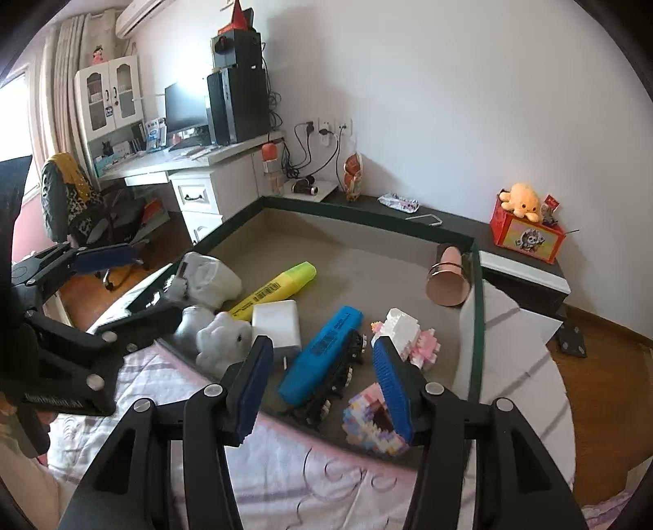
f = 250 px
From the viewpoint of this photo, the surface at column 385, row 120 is 36.9 inches away.
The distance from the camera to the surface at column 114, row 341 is 3.2 inches.
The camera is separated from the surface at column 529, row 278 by 27.7 inches.
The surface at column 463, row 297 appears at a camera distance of 8.6 inches.
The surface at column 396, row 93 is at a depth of 32.7 inches.
